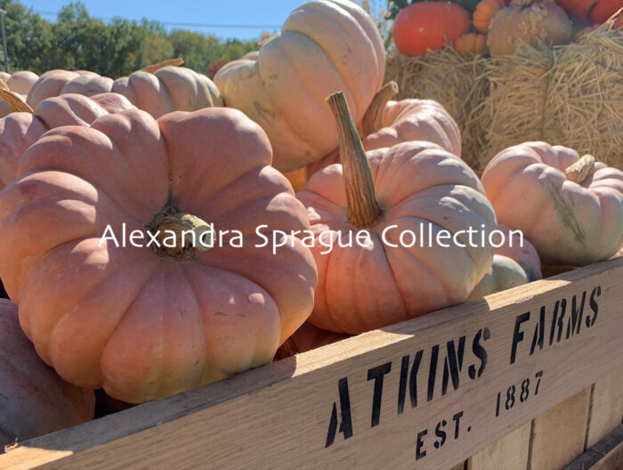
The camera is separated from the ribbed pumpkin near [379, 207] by 1.32 m.
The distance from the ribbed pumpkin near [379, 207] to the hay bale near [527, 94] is 1.56 m.
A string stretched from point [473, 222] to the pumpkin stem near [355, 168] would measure 0.18 m.
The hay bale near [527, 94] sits 2.72 m from the camera.
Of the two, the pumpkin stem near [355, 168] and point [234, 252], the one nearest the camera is point [234, 252].
